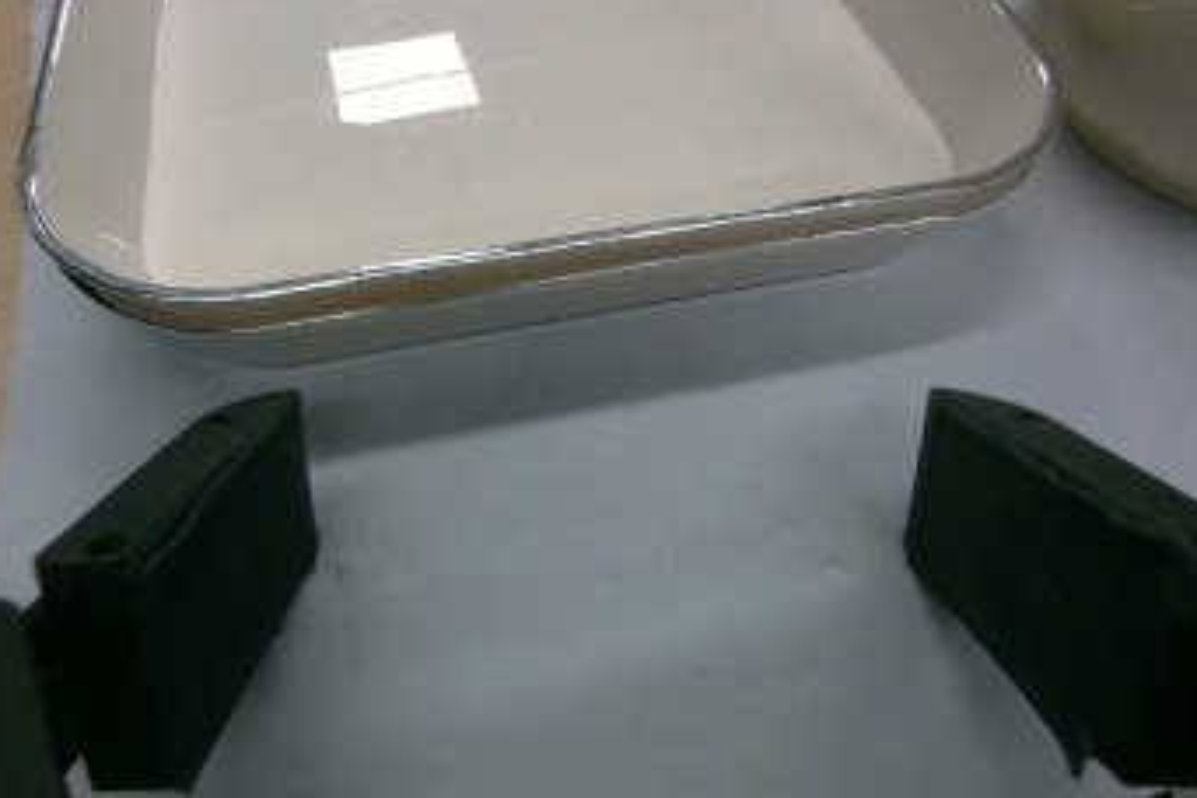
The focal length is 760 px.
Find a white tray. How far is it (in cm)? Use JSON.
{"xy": [512, 117], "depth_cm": 14.3}
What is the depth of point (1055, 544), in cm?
6.9
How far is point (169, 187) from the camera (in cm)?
13.0
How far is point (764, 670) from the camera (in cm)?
9.4
